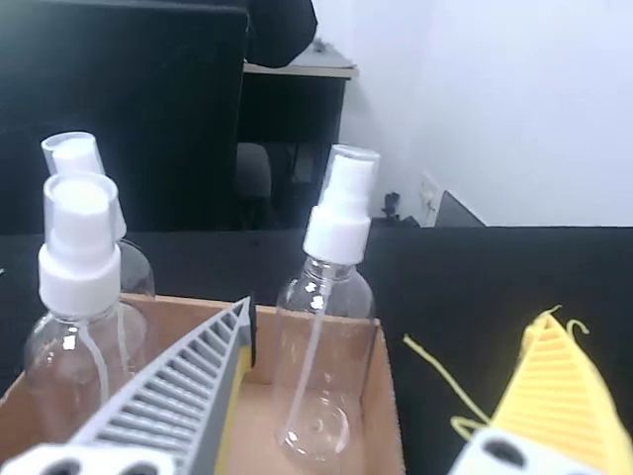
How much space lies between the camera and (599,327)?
0.36 metres

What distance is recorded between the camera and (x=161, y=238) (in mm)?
415

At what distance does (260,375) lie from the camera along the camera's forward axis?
25.9cm

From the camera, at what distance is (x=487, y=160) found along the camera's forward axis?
4.059 feet

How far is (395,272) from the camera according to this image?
402mm

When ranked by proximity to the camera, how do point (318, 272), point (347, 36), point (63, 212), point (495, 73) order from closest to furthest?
1. point (63, 212)
2. point (318, 272)
3. point (495, 73)
4. point (347, 36)

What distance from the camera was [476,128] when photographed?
127.5 cm

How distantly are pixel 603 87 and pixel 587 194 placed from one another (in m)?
0.20

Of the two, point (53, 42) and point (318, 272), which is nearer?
point (318, 272)

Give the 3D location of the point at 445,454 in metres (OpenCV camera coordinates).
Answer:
(0.077, 0.121, 0.244)

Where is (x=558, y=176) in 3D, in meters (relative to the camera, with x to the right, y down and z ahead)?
(0.544, -0.117, 0.965)

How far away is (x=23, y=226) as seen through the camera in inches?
20.34

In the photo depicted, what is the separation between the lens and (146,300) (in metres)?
0.20

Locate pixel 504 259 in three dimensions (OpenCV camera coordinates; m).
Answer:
(0.196, 0.027, 0.440)

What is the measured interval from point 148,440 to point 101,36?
0.48m

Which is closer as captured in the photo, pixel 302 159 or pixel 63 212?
pixel 63 212

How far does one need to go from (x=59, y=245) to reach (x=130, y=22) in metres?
0.42

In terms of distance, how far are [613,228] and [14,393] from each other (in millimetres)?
596

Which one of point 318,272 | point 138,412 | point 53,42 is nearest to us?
point 138,412

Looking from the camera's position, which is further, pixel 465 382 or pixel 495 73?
pixel 495 73

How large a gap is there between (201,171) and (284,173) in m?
1.20

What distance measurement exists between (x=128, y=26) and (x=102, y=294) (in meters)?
0.42

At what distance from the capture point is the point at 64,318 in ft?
0.45
